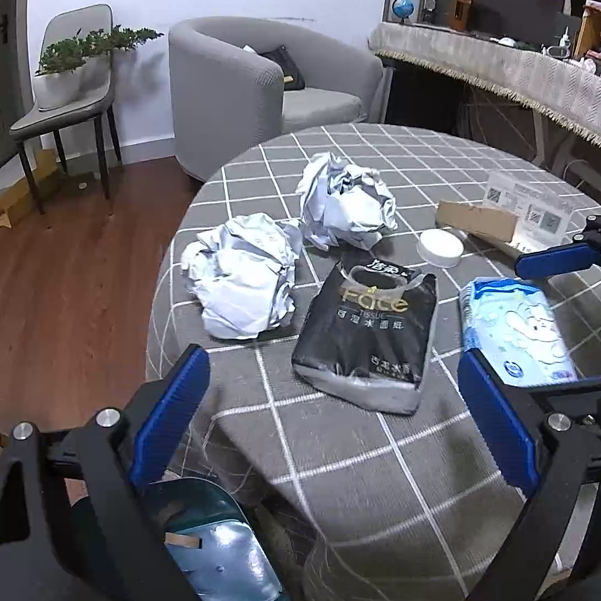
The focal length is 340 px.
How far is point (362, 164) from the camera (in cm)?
32.0
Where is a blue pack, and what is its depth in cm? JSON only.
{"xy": [520, 326], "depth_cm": 15.0}
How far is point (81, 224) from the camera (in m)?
1.024
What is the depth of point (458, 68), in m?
1.068
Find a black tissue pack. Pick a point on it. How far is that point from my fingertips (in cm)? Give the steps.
Where the fingertips would meet: pixel (330, 344), depth ≈ 13.1 cm
Black tissue pack: pixel (366, 332), depth ≈ 13.9 cm
Ahead = object depth - fingertip depth = 13.9 - 13.1 = 0.8 cm
Right of the fingertips ≈ 1.5 cm
Down from the fingertips ≈ -0.3 cm
Distance = sqrt(ahead^2 + right^2 + down^2) = sqrt(0.8^2 + 1.5^2 + (-0.3)^2) = 1.7 cm
